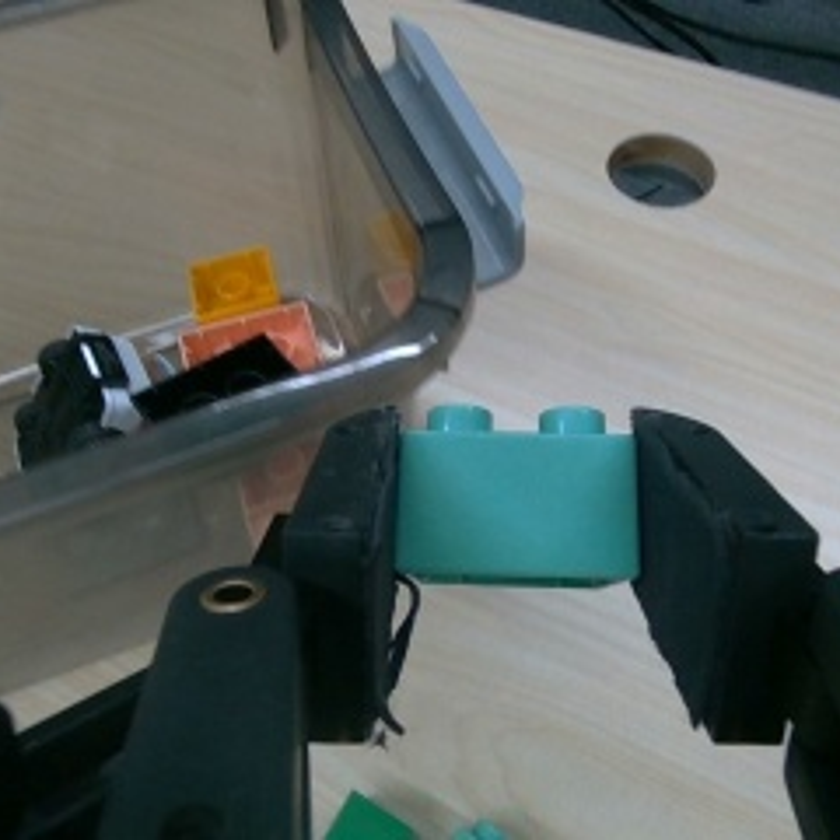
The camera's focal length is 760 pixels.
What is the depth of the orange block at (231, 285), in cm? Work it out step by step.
True size ≈ 3.1 cm
Edges: (193, 295), (271, 275)
Size in the image = √((271 − 193)² + (295 − 275)²) = 81 px
Depth = focal length × true size / size in the image = 760 × 3.1 / 81 = 29.1 cm
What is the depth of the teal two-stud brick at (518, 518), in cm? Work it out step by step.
True size ≈ 1.9 cm
Edges: (518, 432), (518, 582)
Size in the image = 582 − 432 = 150 px
Depth = focal length × true size / size in the image = 760 × 1.9 / 150 = 9.6 cm
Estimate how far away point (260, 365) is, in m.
0.237
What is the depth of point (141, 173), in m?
0.263
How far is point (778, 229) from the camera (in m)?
0.334
